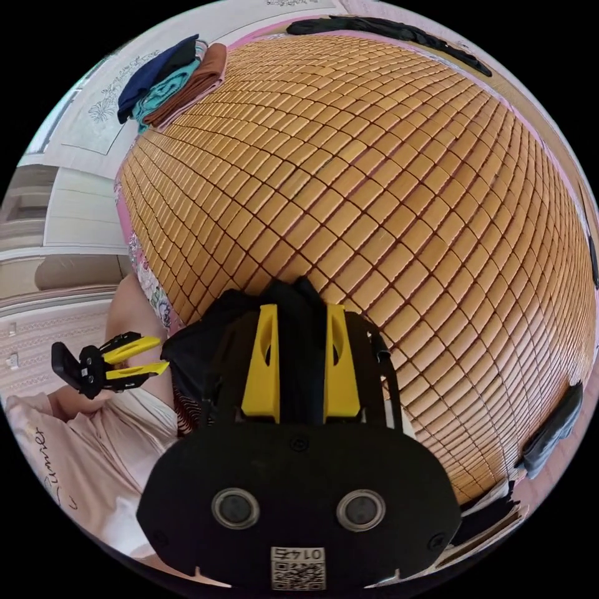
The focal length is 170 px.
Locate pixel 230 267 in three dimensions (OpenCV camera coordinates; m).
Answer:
(-0.087, -0.047, 0.202)

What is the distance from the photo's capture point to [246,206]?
0.618 ft

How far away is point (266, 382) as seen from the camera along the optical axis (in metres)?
0.068

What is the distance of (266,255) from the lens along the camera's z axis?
0.619 ft

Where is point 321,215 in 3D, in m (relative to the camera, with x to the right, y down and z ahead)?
(0.022, -0.094, 0.169)

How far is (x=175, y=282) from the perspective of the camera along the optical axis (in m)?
0.239

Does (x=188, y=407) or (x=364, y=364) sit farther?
(x=188, y=407)

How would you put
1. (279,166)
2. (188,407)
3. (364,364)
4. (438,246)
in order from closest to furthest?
(364,364) < (438,246) < (279,166) < (188,407)

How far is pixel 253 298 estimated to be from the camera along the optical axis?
193mm

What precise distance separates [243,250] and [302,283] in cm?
8.5

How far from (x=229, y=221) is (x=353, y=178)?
15.7cm

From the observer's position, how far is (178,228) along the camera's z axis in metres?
0.227

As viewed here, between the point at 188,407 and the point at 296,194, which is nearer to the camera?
the point at 296,194

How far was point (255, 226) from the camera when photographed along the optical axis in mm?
189

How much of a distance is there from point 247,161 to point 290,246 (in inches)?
5.75

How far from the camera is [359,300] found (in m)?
0.168

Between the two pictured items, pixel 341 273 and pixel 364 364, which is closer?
pixel 364 364

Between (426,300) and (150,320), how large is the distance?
51.1 centimetres

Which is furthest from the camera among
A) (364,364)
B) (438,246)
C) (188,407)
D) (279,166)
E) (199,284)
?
(188,407)

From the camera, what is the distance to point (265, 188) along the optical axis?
7.11 inches

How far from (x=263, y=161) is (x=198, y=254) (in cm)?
15.5

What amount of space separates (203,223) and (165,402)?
1.459 feet

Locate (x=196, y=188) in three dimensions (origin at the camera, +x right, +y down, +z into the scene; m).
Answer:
(-0.165, -0.183, 0.209)
